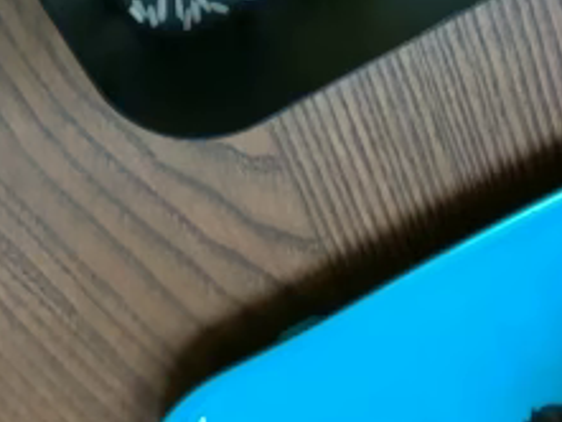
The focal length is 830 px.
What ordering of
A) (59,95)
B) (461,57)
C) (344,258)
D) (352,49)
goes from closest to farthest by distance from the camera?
(352,49) → (59,95) → (461,57) → (344,258)

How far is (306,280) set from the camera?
0.814 feet

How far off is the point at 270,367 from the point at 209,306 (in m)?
0.030

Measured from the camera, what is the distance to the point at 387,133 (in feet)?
0.749

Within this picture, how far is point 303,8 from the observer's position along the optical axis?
0.624ft

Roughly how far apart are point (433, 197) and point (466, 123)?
0.023m

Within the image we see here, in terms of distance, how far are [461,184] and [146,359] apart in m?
0.104

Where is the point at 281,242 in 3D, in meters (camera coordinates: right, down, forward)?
(-0.001, 0.009, 0.239)

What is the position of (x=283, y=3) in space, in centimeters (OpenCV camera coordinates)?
(0.0, -4.9, 19.3)

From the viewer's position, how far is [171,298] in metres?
0.240

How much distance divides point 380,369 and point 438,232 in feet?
0.165

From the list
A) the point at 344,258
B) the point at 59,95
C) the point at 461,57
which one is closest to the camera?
the point at 59,95

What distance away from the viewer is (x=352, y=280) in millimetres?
252

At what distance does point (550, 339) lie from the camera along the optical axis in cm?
28.1

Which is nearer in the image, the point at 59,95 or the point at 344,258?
the point at 59,95

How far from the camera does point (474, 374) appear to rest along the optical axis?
0.924 ft

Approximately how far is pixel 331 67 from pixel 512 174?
0.089m

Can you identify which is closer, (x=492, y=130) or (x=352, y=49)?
(x=352, y=49)

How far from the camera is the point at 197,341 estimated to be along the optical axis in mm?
250

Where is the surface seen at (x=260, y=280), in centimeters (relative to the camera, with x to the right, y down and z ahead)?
(-0.7, 2.0, 24.4)

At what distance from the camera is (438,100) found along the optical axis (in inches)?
8.91

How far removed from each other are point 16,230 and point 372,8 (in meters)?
0.109

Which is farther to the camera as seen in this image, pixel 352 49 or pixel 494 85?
pixel 494 85
